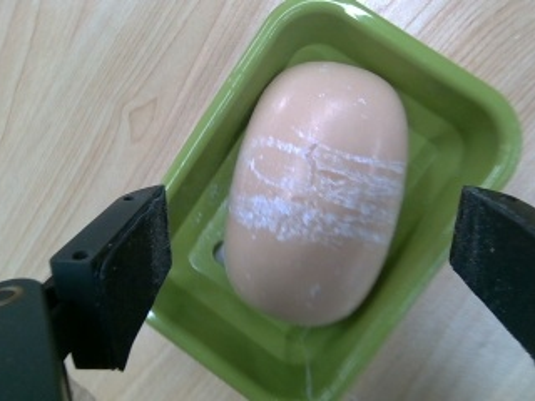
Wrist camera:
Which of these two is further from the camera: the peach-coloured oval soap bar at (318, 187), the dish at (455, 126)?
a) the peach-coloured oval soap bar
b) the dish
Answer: b)
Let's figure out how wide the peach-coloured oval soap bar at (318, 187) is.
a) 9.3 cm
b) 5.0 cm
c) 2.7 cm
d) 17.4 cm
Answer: b)
